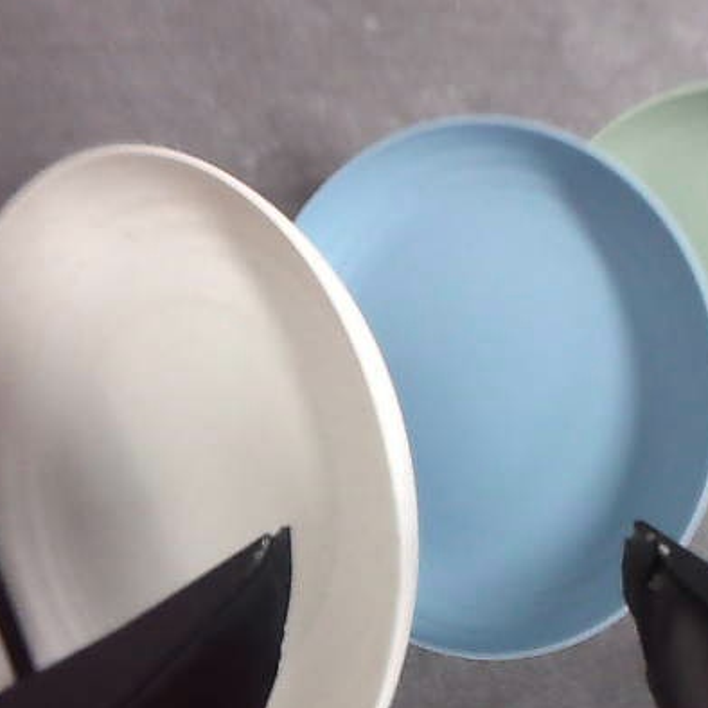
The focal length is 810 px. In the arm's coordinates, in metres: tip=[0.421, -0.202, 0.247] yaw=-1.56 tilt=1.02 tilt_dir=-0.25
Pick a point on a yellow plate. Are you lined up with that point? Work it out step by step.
Yellow plate: pixel (144, 407)
Where the gripper would land if lowered straight down: (322, 691)
Offset right in the picture ~ -0.057 m
Offset up in the picture ~ 0.092 m
Picture right, in the arm's axes = (cos(yaw), sin(yaw)) = (cos(-1.56), sin(-1.56)) = (0.011, -1.000)
Picture up, in the arm's axes = (-sin(yaw), cos(yaw)) = (1.000, 0.011)
Move = offset right * picture right + offset up * picture up = -0.057 * (0.011, -1.000) + 0.092 * (1.000, 0.011) = (0.091, 0.058) m
Goal = tip + move = (0.421, -0.202) + (0.091, 0.058) = (0.512, -0.144) m
Length of the move = sqrt(0.091**2 + 0.058**2) = 0.108 m
Lined up (within 0.02 m)? 0.108 >= 0.02, so no
